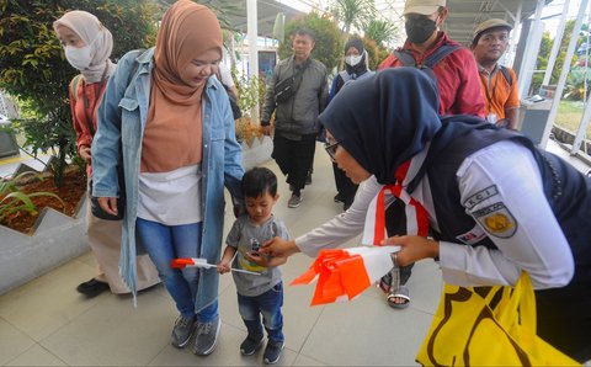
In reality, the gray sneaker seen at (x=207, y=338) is eleven centimetres wide.
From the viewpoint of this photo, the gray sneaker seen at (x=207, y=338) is two hundred centimetres away.
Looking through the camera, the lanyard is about two hundred sixty-eight centimetres away.
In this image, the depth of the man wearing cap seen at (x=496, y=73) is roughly two hundred seventy-four centimetres.
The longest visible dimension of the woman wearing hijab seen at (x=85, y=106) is one hundred fifty-four centimetres.
